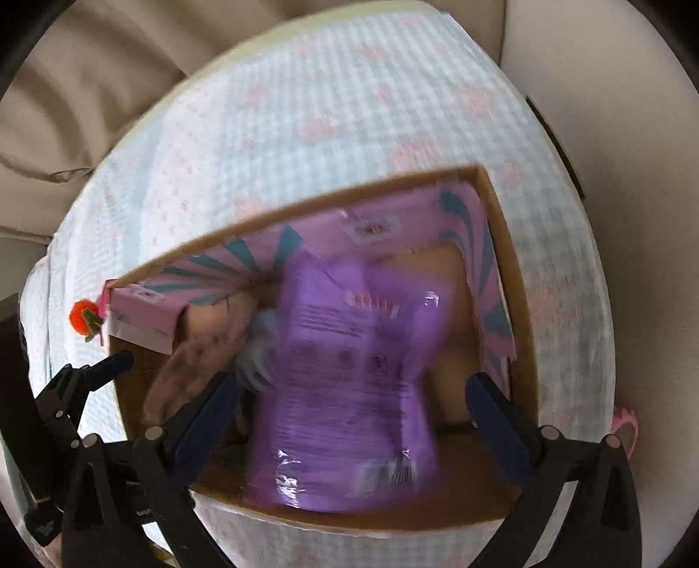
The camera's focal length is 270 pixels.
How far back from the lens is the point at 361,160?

~21.9 cm

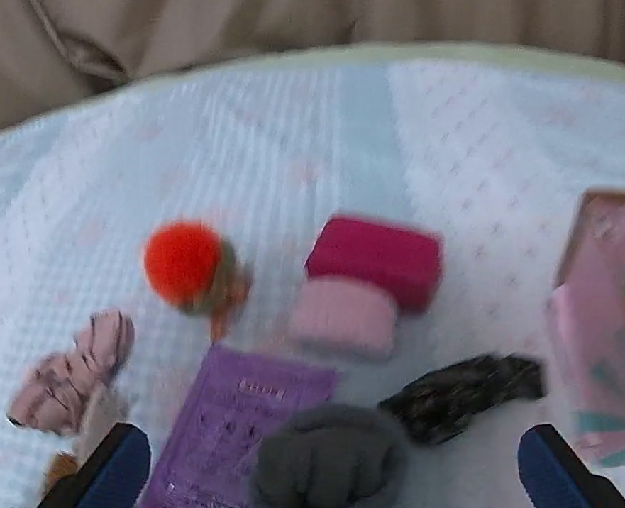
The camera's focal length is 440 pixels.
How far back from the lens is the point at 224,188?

~46.4 cm

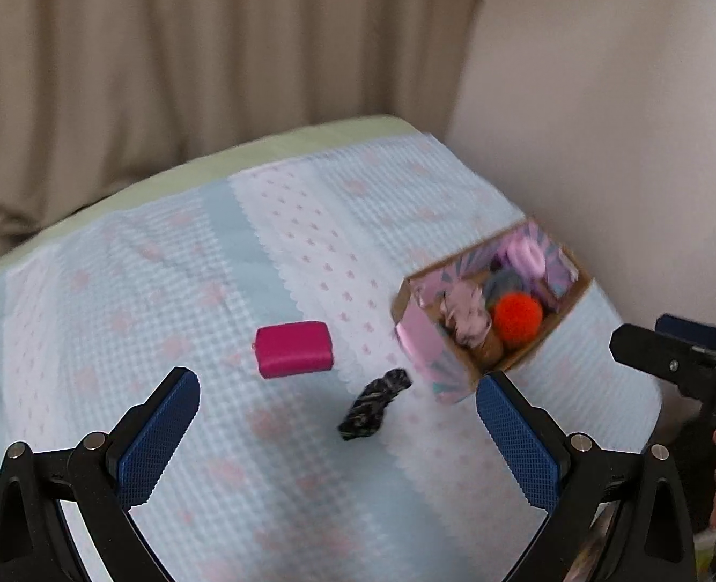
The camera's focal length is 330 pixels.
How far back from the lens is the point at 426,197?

~74.9 cm

